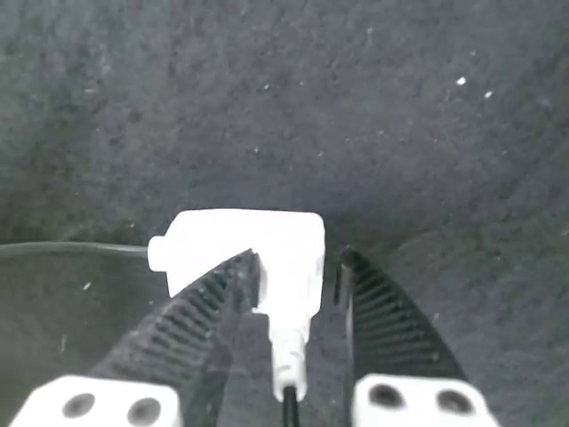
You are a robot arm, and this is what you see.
the point at (44,412) camera depth: 0.072 m
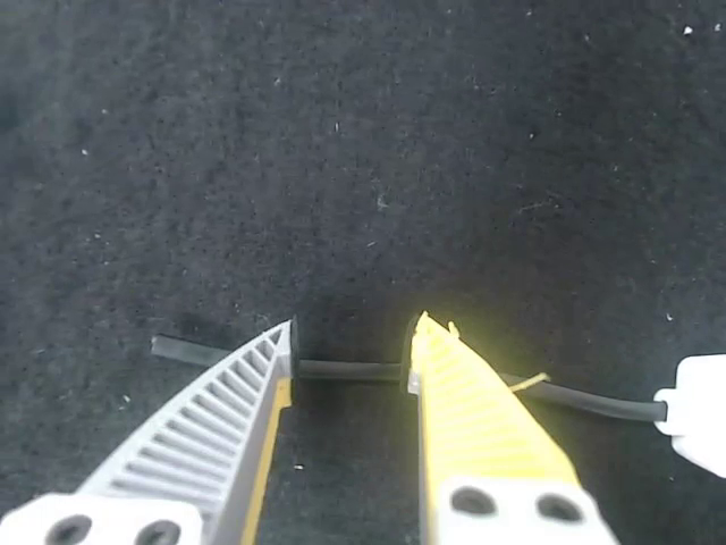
the point at (674,295) camera depth: 0.139 m
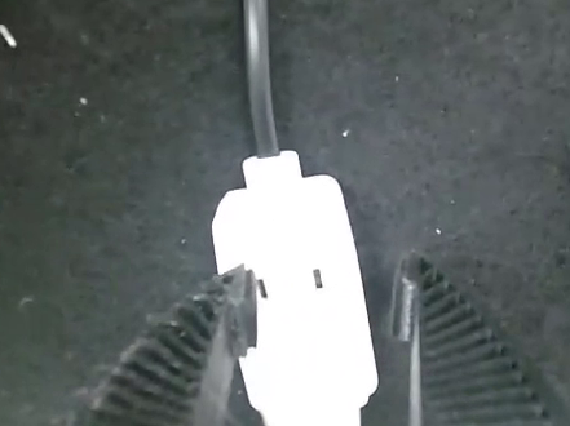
the point at (203,394) camera depth: 0.095 m
